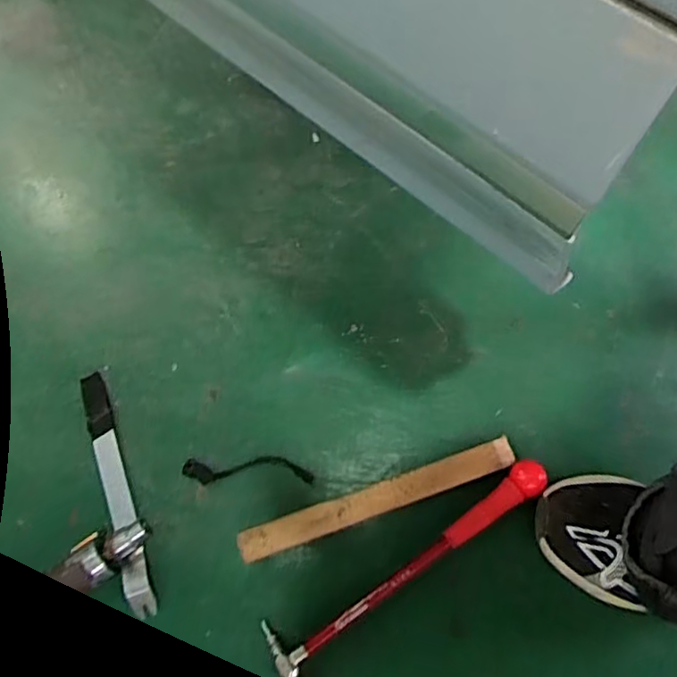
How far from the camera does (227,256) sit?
2.259 ft

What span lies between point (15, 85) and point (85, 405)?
418 mm

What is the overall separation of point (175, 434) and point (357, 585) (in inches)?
9.20

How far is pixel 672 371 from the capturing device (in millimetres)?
657

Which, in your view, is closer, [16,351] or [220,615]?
[220,615]

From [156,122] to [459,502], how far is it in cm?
54.9

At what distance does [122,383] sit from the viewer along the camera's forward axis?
642mm

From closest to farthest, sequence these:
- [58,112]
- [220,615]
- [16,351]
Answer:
[220,615] → [16,351] → [58,112]

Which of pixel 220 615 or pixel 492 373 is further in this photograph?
pixel 492 373

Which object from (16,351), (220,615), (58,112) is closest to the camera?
(220,615)

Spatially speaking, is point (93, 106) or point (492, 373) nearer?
point (492, 373)

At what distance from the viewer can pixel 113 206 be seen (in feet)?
2.29

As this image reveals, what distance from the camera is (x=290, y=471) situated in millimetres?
625

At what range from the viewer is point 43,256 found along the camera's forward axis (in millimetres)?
678

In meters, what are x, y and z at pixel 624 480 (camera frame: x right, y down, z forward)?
(0.278, 0.137, 0.600)

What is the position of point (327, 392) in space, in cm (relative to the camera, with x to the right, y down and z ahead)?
(-1.2, 5.7, 65.1)

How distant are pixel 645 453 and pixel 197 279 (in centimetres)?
50.4

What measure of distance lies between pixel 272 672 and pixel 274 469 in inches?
7.12

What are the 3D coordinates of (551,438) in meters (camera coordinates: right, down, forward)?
(0.219, 0.102, 0.635)

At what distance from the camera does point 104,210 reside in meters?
0.70

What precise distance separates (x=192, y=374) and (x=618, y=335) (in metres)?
0.46

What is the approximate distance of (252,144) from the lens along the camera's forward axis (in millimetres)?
728

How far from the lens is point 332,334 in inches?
26.32
